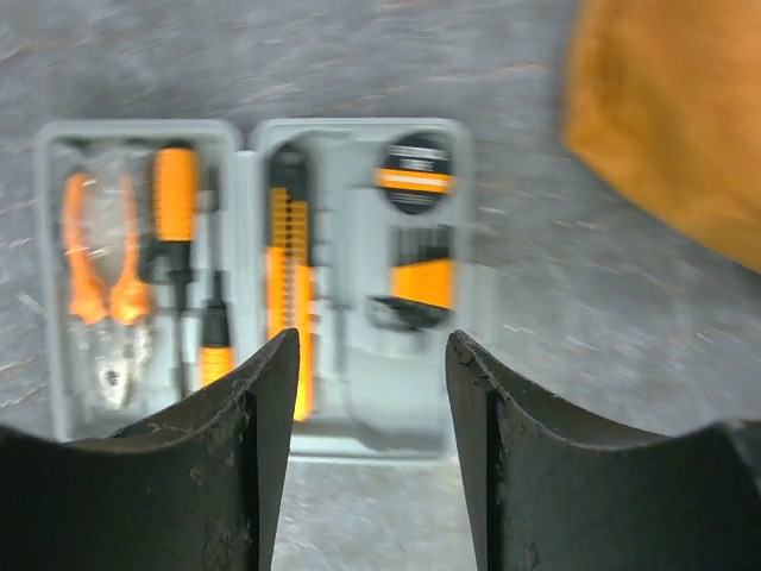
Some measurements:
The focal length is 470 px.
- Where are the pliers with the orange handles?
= They are in the left half of the open grey case, next to a screwdriver.
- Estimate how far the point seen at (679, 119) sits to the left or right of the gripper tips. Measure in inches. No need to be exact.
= right 6
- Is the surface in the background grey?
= Yes, the surface is a mottled grey.
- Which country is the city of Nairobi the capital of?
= Nairobi is the capital of Kenya.
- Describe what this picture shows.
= An open grey case of orange and black hand tools lies on a mottled grey surface, with an orange-brown item at the upper right and two dark gripper fingers at the bottom.
